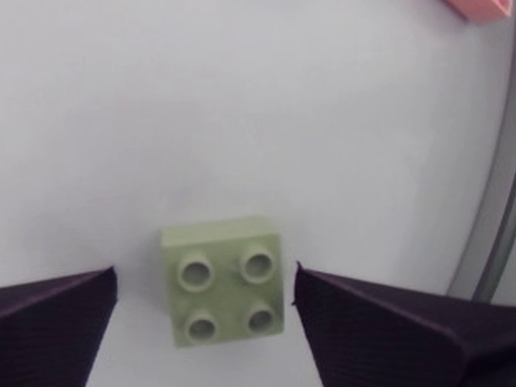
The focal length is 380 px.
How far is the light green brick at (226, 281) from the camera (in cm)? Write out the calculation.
Actual size ≈ 3.0 cm
Edges: (166, 288), (282, 275)
Apparent size = √((282 − 166)² + (288 − 275)²) = 117 px
Distance = focal length × actual size / apparent size = 380 × 3.0 / 117 = 9.7 cm
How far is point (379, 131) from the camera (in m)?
0.118
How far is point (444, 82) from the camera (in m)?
0.119
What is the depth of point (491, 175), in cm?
12.5
